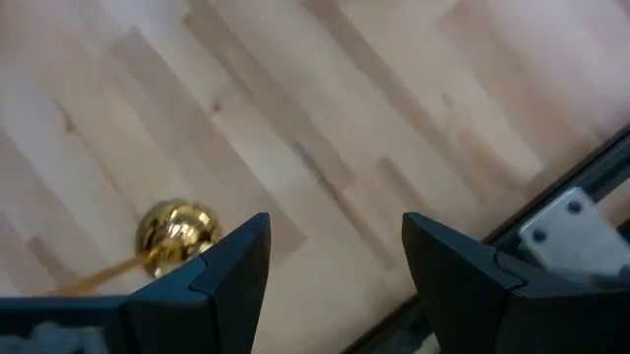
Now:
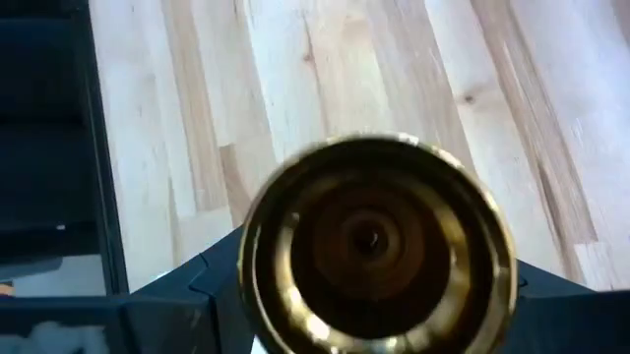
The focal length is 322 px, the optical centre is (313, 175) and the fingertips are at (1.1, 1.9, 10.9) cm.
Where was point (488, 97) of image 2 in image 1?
[232, 101]
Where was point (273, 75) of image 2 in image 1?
[39, 149]
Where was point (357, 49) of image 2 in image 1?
[112, 105]
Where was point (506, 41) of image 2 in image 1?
[229, 50]
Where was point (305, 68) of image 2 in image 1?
[70, 136]
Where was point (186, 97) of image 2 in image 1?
out of view
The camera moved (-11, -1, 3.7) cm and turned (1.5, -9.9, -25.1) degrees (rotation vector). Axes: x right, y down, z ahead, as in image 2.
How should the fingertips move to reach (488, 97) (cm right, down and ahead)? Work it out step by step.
Match in image 1: (232, 101)
Lens distortion: small
With the camera's turn undone = (232, 101) rotated by (-1.5, 9.9, 25.1) degrees = (324, 96)
Parallax in x = 324 - 488 = -164 px
Pixels from centre = 324 - 313 = 11 px
Depth = (focal length · move right - pixels from centre · move ahead) / parallax = (322 · (-11) - 11 · 3.7) / (-164) = (-3542 - 40.7) / (-164) = -3582.7 / (-164) = 21.8 cm
Right of the camera ≈ 12.0 cm
Down from the camera ≈ -5.3 cm
From the fingertips = (right, down, depth) - fingertips = (12.0, -5.3, 21.8) - (1.1, 1.9, 10.9) = (10.9, -7.2, 10.9) cm
Between the fingers? no
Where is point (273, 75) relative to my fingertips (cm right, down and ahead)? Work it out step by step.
Match in image 1: (39, 149)
Lens distortion: small
With the camera's turn undone = (39, 149) rotated by (-1.5, 9.9, 25.1) degrees = (153, 70)
Parallax in x = 153 - 273 = -120 px
Pixels from centre = 153 - 313 = -160 px
Depth = (focal length · move right - pixels from centre · move ahead) / parallax = (322 · (-11) - (-160) · 3.7) / (-120) = (-3542 - (-592)) / (-120) = -2950 / (-120) = 24.6 cm
Right of the camera = (x - centre x) · depth / focal length = (273 - 313) · 24.6 / 322 = -3.1 cm
Down from the camera = (y - centre y) · depth / focal length = (75 - 175) · 24.6 / 322 = -7.6 cm
From the fingertips = (right, down, depth) - fingertips = (-3.1, -7.6, 24.6) - (1.1, 1.9, 10.9) = (-4.2, -9.5, 13.7) cm
Between the fingers? no
